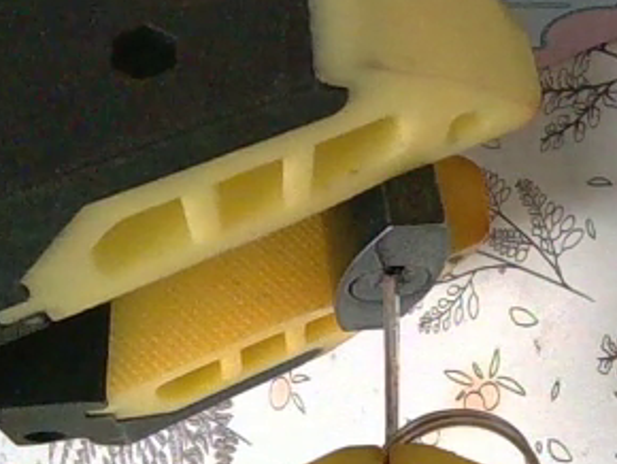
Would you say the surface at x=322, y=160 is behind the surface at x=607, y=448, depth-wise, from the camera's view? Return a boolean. false
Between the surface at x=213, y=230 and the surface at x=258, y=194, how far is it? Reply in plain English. The actual distance between the surface at x=258, y=194 and the surface at x=213, y=230 is close to 6 mm.
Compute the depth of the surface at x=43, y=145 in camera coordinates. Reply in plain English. The camera's distance to the surface at x=43, y=145 comes out to 69 mm.
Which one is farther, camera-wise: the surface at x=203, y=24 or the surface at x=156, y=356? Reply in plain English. Of the surface at x=203, y=24 and the surface at x=156, y=356, the more remote from the camera is the surface at x=156, y=356.
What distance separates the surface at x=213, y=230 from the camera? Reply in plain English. Seen from the camera, the surface at x=213, y=230 lies at a depth of 86 mm.
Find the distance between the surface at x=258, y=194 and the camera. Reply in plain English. The picture puts the surface at x=258, y=194 at a depth of 87 mm.
